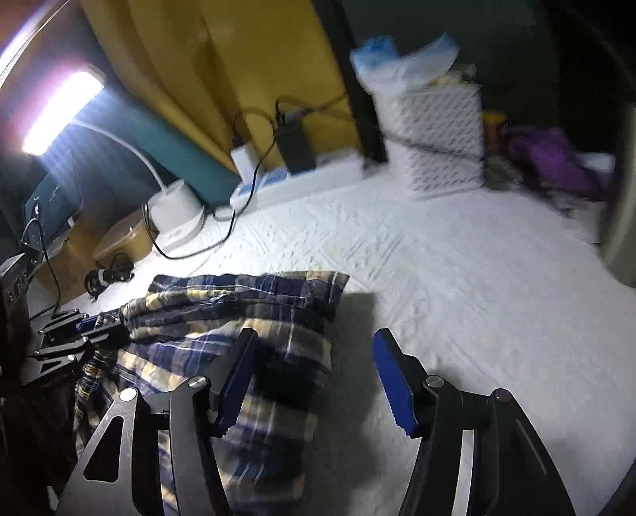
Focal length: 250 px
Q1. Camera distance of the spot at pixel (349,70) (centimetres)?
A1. The camera is 20.2 centimetres from the spot at pixel (349,70).

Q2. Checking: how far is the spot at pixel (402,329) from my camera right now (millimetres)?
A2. Approximately 146 millimetres.

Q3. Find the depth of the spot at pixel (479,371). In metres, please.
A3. The camera is 0.108 metres from the spot at pixel (479,371).

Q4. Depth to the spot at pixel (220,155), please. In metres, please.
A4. I'd estimate 0.303 metres.

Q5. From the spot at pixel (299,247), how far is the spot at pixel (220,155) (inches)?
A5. My estimate is 7.8 inches.

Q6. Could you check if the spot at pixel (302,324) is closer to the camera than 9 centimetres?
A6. No

